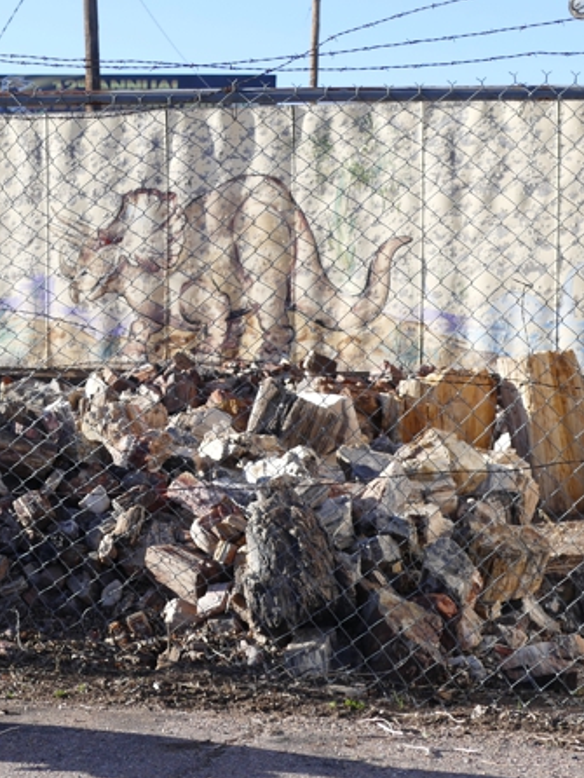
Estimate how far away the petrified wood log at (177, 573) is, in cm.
516.8
